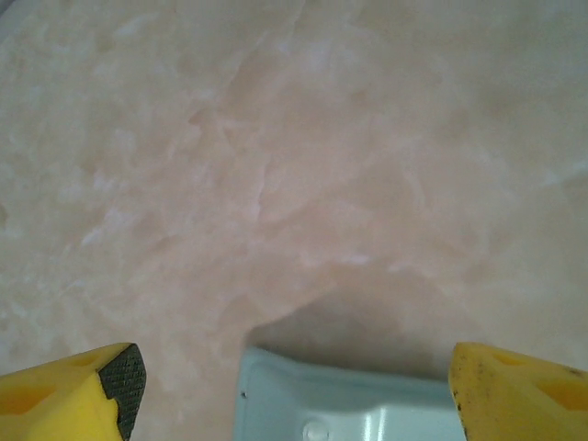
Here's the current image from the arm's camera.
Would you say the spot at pixel (x=96, y=396) lies more than 60 mm from where the camera is? Yes.
Which sits further from the lens, the spot at pixel (x=246, y=207) or the spot at pixel (x=444, y=146)? The spot at pixel (x=246, y=207).
Tell me the distance from the viewpoint to the spot at pixel (x=44, y=372). Measure in millimetres. Approximately 75 mm.
From where this photo was taken, how far away is the spot at pixel (x=293, y=310), in millimetres? Approximately 183 mm.
So how far away from us is the spot at pixel (x=421, y=360) in this picture, in millimetres? Approximately 169 mm.
Find the depth of the spot at pixel (x=427, y=165). Measure in millimetres. Approximately 160 mm.
